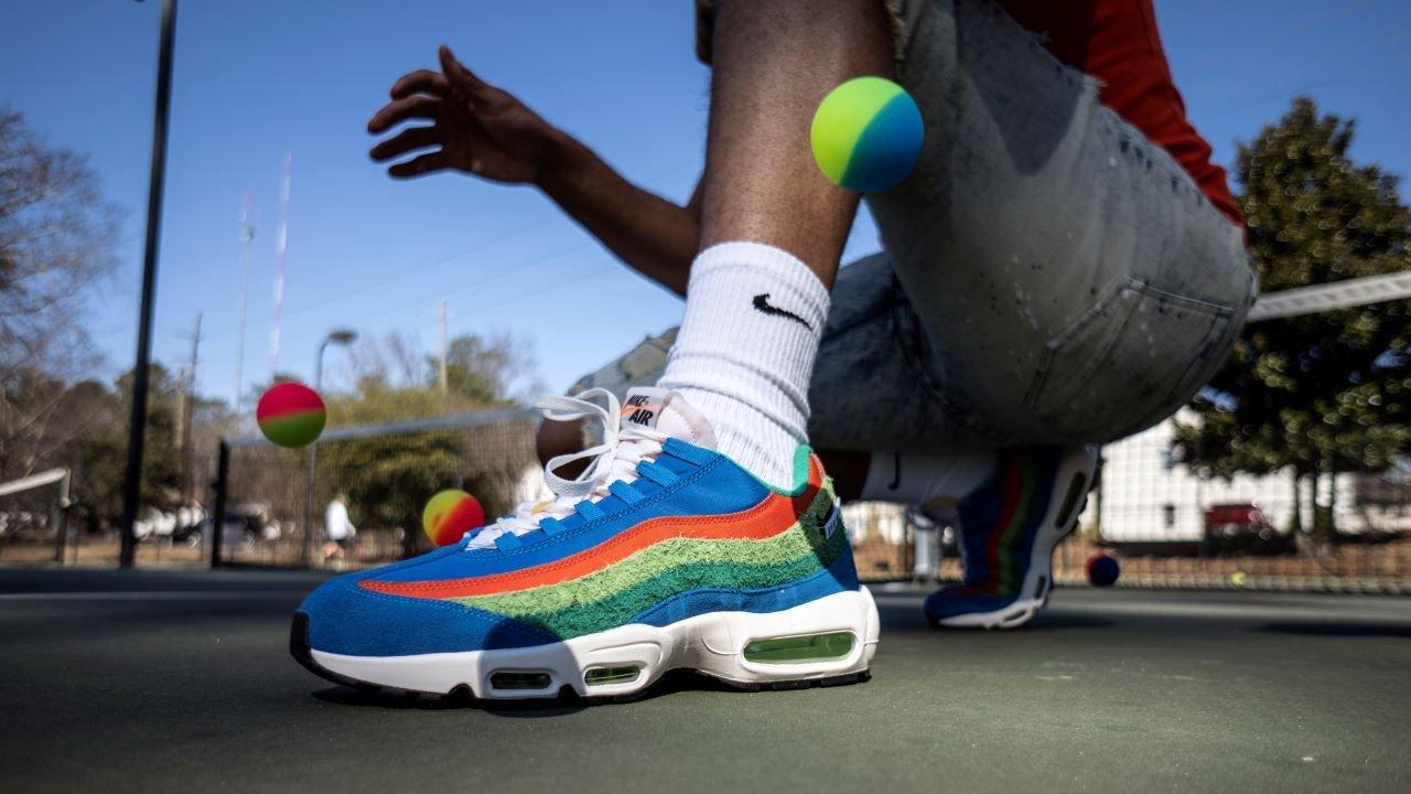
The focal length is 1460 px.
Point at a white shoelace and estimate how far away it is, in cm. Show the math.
Pixel: (593, 475)
Opposite edges: (467, 548), (629, 422)
Apparent span = √((629 − 467)² + (548 − 422)²) = 205 px
Actual span ≈ 11.6 cm
Depth = focal length × actual span / apparent span = 1460 × 11.6 / 205 = 82.6 cm
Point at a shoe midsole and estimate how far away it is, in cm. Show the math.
Pixel: (645, 656)
Opposite edges: (319, 664), (873, 634)
Apparent span = √((873 − 319)² + (664 − 634)²) = 555 px
Actual span ≈ 29.5 cm
Depth = focal length × actual span / apparent span = 1460 × 29.5 / 555 = 77.6 cm
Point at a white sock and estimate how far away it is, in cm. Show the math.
Pixel: (751, 353)
Opposite edges: (745, 243), (760, 478)
Apparent span = √((760 − 745)² + (478 − 243)²) = 235 px
Actual span ≈ 13.6 cm
Depth = focal length × actual span / apparent span = 1460 × 13.6 / 235 = 84.5 cm
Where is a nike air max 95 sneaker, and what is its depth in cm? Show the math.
Pixel: (613, 579)
Opposite edges: (295, 626), (846, 542)
Apparent span = √((846 − 295)² + (626 − 542)²) = 557 px
Actual span ≈ 30.0 cm
Depth = focal length × actual span / apparent span = 1460 × 30.0 / 557 = 78.6 cm
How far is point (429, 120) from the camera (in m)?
1.18
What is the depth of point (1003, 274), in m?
1.04
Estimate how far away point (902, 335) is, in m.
1.25
